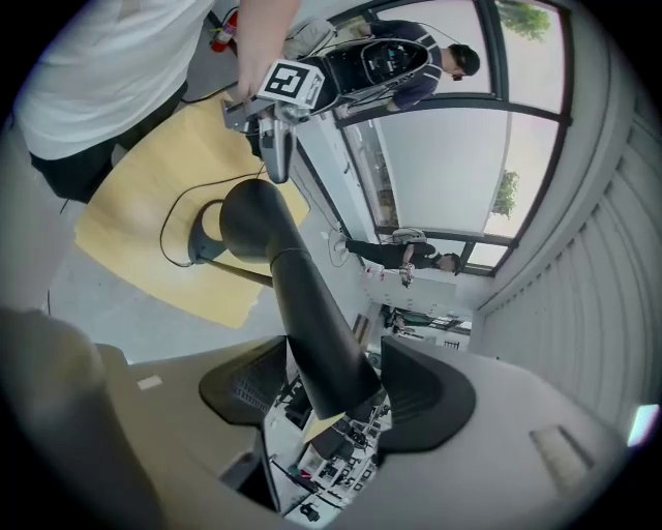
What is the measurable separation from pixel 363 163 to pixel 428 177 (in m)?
0.781

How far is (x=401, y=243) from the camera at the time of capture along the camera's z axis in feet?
6.247

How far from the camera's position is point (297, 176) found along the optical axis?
1.581 meters

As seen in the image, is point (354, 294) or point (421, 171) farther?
point (354, 294)

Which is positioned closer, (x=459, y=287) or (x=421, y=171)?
(x=421, y=171)

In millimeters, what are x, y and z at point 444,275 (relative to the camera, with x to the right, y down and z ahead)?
(2054, 271, 2516)

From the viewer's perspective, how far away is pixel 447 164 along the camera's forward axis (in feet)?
4.070

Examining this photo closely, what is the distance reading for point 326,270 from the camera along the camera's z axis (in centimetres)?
221.7

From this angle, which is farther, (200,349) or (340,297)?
(340,297)

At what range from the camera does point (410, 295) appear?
8.623ft

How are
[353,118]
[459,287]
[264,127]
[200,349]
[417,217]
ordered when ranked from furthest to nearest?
[459,287]
[417,217]
[353,118]
[200,349]
[264,127]

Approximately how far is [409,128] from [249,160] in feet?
5.018

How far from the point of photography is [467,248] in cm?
196.2

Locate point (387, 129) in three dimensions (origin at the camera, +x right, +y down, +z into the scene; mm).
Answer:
(547, -1309, 1243)

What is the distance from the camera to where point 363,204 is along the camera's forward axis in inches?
82.08

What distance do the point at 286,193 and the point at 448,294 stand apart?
2.930 m

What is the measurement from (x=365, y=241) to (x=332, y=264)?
2.162 feet

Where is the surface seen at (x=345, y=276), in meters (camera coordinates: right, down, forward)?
(0.236, 0.276, 2.717)

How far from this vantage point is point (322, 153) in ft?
4.797

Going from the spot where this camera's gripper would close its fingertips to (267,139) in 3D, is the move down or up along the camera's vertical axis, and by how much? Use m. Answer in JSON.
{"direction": "up", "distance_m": 0.237}

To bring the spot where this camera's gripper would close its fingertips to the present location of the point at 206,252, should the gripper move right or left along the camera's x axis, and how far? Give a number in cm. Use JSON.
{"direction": "left", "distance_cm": 36.0}

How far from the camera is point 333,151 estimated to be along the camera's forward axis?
1415 millimetres

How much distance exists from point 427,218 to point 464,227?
54.0 centimetres

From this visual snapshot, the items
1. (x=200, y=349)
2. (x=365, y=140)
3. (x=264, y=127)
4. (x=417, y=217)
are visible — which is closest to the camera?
(x=264, y=127)

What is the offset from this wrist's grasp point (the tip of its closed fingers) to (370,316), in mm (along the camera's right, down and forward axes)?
(1006, 1385, 3783)

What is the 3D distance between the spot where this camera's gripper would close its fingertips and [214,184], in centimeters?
52.9

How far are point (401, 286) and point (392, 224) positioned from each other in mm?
1179
